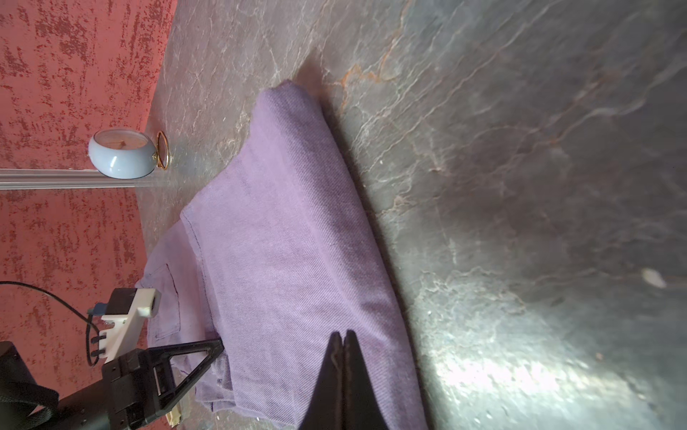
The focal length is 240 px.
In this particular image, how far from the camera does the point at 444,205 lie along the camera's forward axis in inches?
4.86

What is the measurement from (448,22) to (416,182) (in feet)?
0.24

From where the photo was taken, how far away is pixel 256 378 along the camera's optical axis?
233 millimetres

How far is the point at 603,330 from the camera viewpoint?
0.293 ft

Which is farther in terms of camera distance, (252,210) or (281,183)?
(252,210)

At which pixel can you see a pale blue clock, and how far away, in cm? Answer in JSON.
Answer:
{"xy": [119, 152], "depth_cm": 39.0}

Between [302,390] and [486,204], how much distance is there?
0.592 ft

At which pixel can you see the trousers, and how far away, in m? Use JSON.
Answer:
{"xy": [290, 242], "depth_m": 0.183}

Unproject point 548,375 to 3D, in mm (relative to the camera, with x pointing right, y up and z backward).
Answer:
(87, -65, -101)

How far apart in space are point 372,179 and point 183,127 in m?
0.36

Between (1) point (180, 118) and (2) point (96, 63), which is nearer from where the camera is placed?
(1) point (180, 118)

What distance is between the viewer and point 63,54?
1.261 feet

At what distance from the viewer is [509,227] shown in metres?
0.11

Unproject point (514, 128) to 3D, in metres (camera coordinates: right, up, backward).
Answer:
(0.074, 0.031, -0.102)

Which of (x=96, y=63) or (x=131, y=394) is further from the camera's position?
(x=96, y=63)

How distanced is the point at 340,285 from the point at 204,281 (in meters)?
0.26

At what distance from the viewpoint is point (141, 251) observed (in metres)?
0.70

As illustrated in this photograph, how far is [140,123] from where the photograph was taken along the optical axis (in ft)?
1.88

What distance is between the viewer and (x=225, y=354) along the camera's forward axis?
298mm
